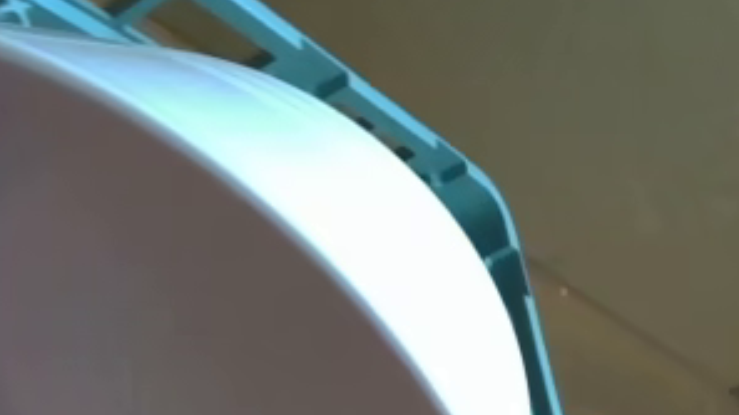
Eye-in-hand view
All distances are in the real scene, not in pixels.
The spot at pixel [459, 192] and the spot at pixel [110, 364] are 12 inches apart.
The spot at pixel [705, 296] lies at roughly 34 inches from the camera.
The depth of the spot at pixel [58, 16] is 11 inches.
